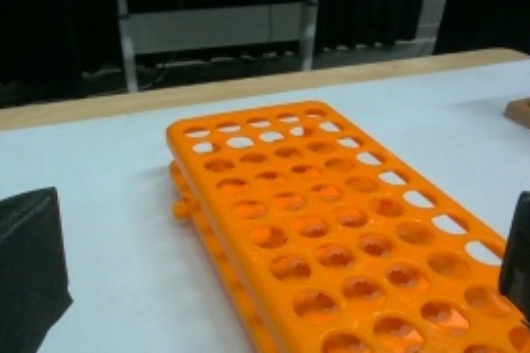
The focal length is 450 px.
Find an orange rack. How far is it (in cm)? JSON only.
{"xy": [356, 261], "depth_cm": 19.7}
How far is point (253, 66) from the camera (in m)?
2.27
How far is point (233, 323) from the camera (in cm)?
22.7
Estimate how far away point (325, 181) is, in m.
0.25
